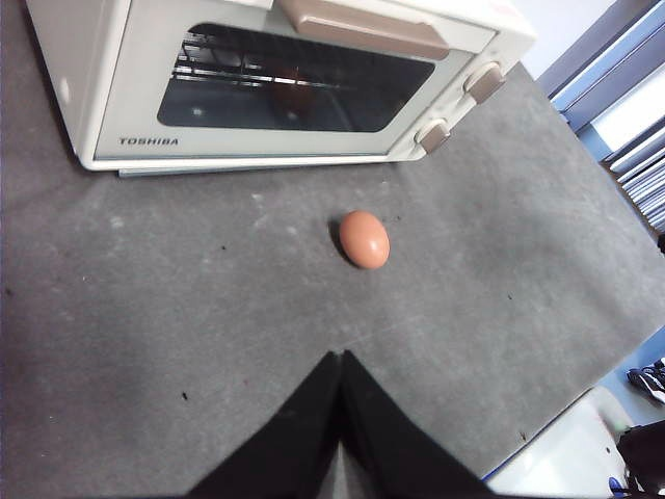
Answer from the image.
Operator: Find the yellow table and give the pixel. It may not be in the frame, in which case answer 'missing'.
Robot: missing
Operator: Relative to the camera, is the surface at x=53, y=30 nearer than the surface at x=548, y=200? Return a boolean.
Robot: True
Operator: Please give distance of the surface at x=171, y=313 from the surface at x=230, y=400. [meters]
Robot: 0.074
